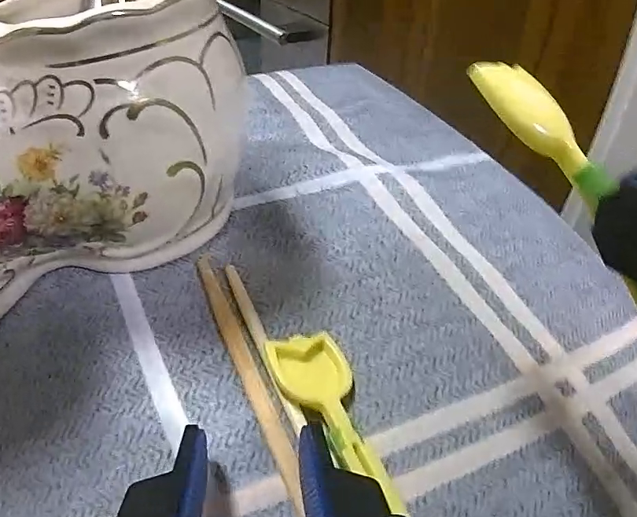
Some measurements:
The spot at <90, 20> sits 10 centimeters from the camera.
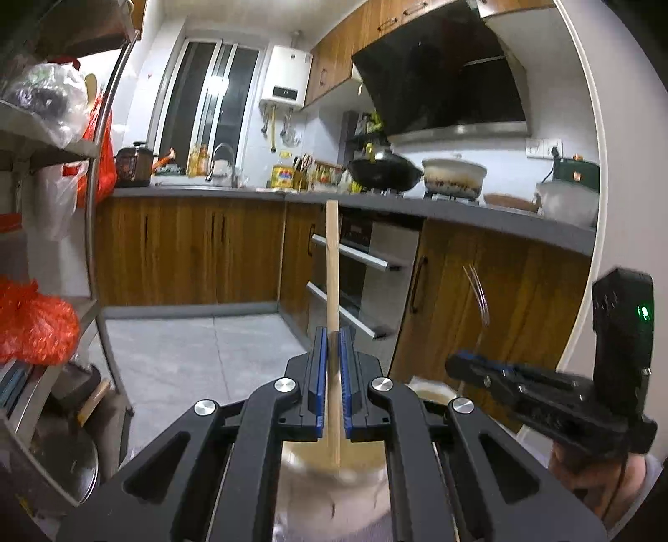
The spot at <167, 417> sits 68 centimeters from the camera.
